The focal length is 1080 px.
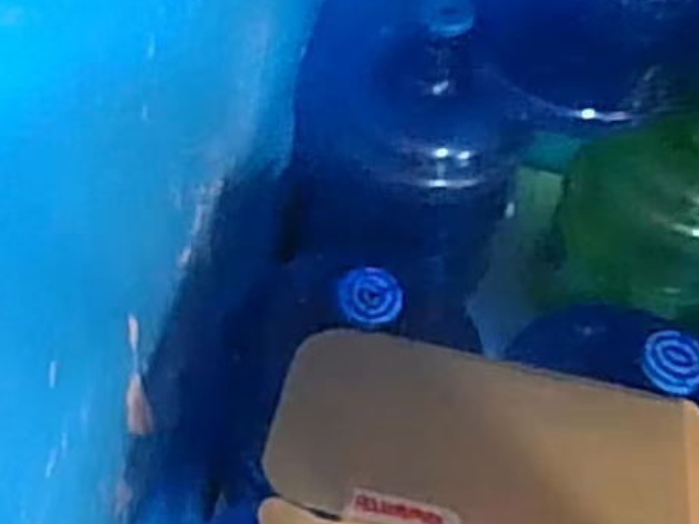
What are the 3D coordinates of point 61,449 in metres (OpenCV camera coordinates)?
(-0.183, 0.120, 0.692)

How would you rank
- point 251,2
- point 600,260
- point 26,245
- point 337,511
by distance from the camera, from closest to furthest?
point 26,245 → point 337,511 → point 251,2 → point 600,260

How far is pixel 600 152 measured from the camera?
1.191m

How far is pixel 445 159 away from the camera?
1.195 m

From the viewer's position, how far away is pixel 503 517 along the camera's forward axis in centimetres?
78.4

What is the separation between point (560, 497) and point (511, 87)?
0.519 m

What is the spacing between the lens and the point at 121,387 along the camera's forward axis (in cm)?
81.0

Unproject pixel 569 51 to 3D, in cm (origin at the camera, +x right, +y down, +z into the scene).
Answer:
(22.9, -22.0, 112.7)

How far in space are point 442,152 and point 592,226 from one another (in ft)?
0.673

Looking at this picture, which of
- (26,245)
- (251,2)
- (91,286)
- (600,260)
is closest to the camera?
(26,245)

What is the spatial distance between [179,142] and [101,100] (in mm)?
199

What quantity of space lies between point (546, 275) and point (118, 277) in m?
0.684

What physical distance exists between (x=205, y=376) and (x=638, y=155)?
518mm

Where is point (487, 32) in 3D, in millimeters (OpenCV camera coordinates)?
(145, -242, 1142)

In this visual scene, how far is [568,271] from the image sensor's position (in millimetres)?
1297

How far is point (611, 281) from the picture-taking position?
4.156 ft

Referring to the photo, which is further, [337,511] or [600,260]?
[600,260]

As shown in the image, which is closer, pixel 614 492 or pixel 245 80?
pixel 614 492

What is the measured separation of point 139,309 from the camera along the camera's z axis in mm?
819

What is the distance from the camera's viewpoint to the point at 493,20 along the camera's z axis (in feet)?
3.708

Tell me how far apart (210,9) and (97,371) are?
0.959 feet

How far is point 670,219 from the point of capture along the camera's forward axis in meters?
1.201
